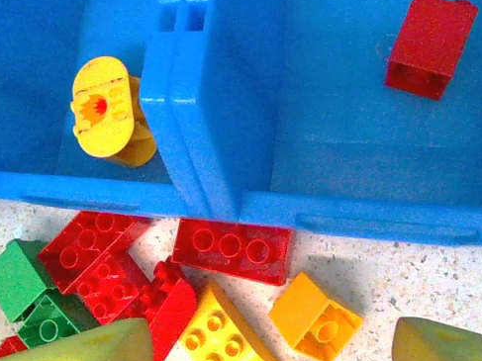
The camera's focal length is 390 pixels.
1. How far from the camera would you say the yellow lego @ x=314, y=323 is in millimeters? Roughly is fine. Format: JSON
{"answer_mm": 195}
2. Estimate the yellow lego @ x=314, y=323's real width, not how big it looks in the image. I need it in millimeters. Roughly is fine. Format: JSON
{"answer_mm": 30}
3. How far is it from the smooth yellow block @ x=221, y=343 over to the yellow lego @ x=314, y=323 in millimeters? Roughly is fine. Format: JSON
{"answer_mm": 52}
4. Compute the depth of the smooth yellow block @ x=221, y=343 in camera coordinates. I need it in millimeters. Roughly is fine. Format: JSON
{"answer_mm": 207}
